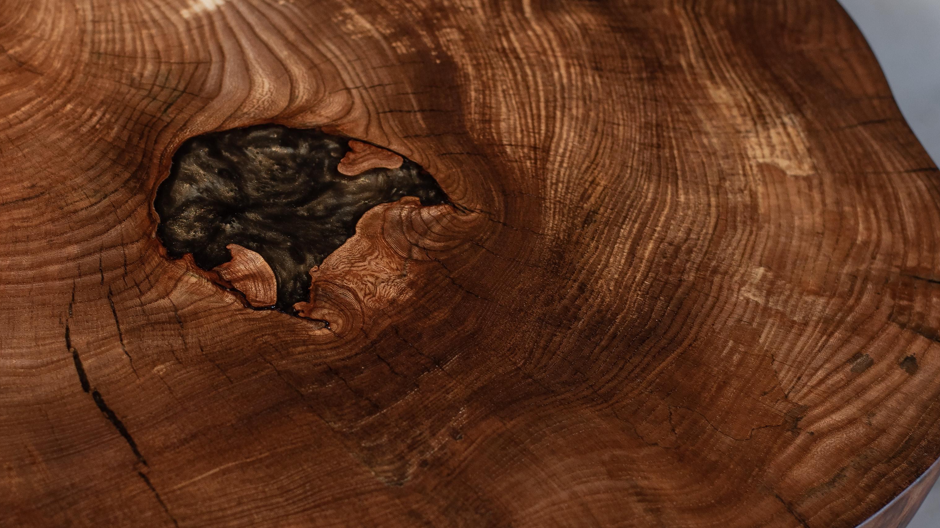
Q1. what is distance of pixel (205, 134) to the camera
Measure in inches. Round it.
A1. 46 in.

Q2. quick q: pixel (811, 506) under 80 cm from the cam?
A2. No.

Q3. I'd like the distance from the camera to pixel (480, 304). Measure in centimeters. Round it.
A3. 112 cm.

